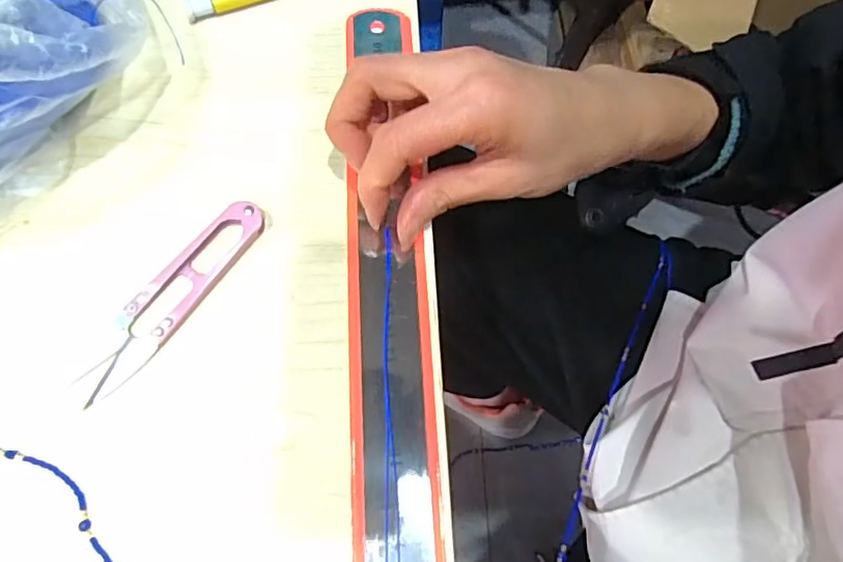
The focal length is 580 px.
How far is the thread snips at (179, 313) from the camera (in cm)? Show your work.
Edges: (263, 209), (82, 406)
Real size ≈ 11.3 cm
Size in the image = √((263 − 82)² + (406 − 209)²) = 268 px
Distance = focal length × real size ÷ size in the image = 580 × 11.3 ÷ 268 = 24.5 cm
